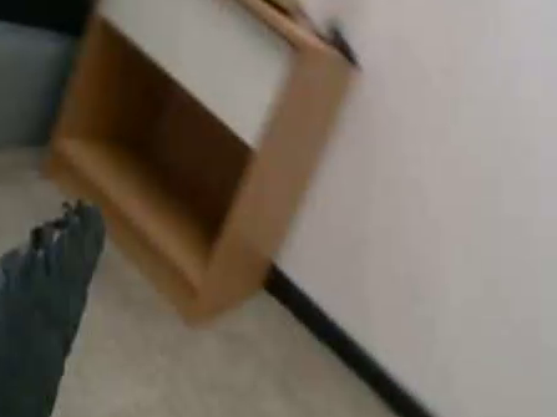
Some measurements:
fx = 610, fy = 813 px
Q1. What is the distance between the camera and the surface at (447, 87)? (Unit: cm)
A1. The distance between the lens and the surface at (447, 87) is 123.3 cm.

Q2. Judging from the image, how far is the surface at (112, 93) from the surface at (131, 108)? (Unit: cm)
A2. Between the surface at (112, 93) and the surface at (131, 108), the distance is 7.6 cm.

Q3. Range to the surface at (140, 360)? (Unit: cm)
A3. Along the camera's viewing axis, the surface at (140, 360) is 95.6 cm out.

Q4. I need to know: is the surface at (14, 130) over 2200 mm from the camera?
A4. No.

